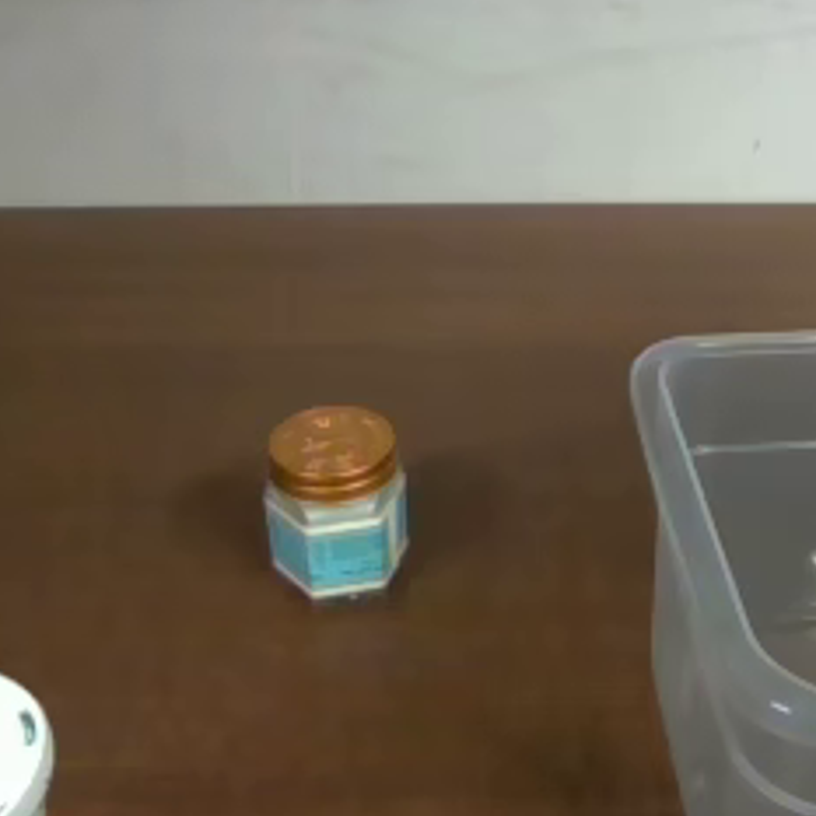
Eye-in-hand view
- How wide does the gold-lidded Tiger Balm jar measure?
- 41 millimeters
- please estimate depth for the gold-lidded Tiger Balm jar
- 340 millimeters
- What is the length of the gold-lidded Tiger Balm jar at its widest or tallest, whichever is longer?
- 59 millimeters
